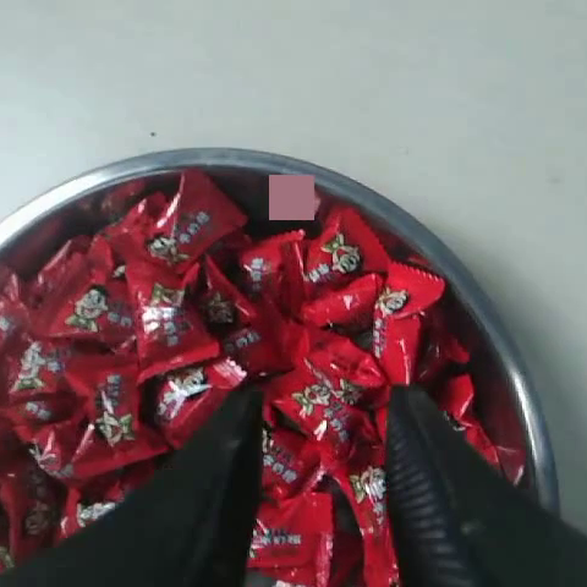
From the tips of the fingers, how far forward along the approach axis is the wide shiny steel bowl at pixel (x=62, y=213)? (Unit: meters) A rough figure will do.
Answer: 0.12 m in the pointing direction.
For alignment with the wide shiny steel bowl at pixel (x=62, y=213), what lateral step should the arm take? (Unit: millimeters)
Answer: 97 mm left, roughly.
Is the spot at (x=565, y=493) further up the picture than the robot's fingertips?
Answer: No.
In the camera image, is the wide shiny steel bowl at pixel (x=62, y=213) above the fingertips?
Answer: Yes.
